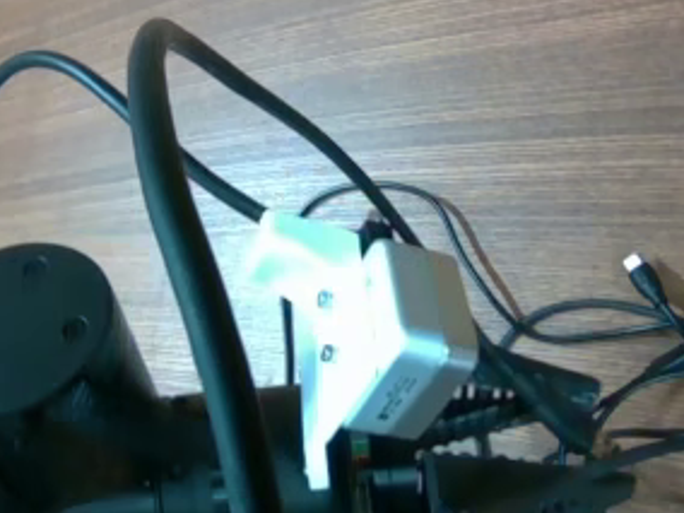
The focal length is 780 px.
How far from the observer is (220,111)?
54.2cm

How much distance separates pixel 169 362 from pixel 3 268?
307mm

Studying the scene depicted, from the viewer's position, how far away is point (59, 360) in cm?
19.8

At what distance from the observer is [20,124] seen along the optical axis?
0.67 metres

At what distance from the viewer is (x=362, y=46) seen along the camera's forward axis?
48.9 centimetres

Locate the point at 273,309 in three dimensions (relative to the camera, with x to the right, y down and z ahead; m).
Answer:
(-0.043, 0.033, 0.478)

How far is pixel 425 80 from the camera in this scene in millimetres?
460

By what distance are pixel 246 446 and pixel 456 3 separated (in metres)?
0.43

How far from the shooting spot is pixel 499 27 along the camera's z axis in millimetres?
442

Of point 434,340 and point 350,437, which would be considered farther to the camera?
point 350,437

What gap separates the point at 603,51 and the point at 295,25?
20.3cm

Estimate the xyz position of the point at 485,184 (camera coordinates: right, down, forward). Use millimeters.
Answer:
(75, -38, 426)

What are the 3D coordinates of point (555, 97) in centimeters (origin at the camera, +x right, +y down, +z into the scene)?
(10.8, -8.0, 41.6)

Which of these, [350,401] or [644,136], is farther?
[644,136]

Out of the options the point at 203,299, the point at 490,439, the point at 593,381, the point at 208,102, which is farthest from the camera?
the point at 208,102

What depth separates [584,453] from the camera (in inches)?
11.48

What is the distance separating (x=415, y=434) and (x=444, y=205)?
226mm

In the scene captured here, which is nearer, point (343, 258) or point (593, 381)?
point (343, 258)

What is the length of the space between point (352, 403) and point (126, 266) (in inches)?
15.02

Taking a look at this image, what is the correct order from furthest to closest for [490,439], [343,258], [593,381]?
[490,439] → [593,381] → [343,258]

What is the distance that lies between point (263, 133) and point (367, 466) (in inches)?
12.57

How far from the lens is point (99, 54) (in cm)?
62.7

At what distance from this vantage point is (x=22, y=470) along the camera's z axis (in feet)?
0.70
